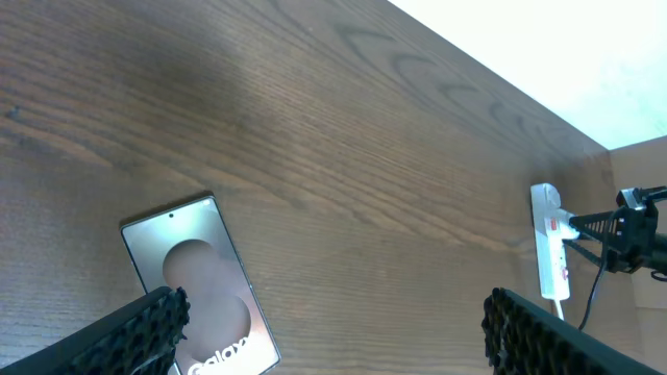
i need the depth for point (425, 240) around 454 mm
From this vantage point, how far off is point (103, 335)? around 68 mm
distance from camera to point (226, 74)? around 341 mm
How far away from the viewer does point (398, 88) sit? around 486 mm
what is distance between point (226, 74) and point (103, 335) around 315 mm
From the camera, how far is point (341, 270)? around 370 mm
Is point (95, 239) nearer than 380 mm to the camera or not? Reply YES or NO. YES
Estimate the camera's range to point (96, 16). around 285 mm
